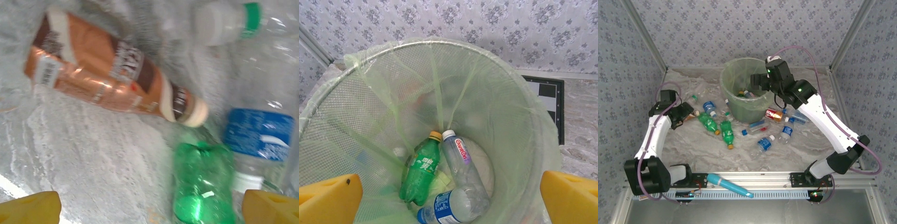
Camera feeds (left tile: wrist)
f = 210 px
**i need the depth for the brown-labelled bottle at pixel 109,73
No need to be exact.**
approximately 15cm

**Which way to the green bottle at pixel 202,200 from the tool tip, left or right?**
right

**Tell me how much farther the gripper must advance to line up with the green bottle at pixel 202,200. No need to be exact.**
approximately 7cm

